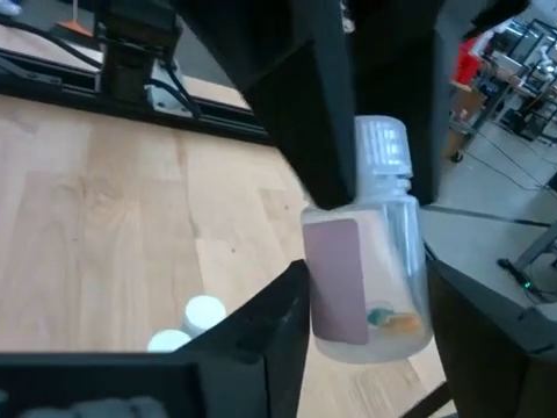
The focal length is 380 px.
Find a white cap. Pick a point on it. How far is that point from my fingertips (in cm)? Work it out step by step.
Where the fingertips would meet: pixel (366, 275), depth ≈ 10.9 cm
White cap: pixel (205, 309), depth ≈ 24.7 cm
Ahead = object depth − fingertip depth = 24.7 − 10.9 = 13.8 cm
Right of the fingertips ≈ -9.2 cm
Down from the fingertips ≈ 4.6 cm
Straight-line distance = √(ahead² + right² + down²) = √(13.8² + (-9.2)² + 4.6²) = 17.2 cm
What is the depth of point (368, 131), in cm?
9.9
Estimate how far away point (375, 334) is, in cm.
9.6
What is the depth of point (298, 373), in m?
0.085
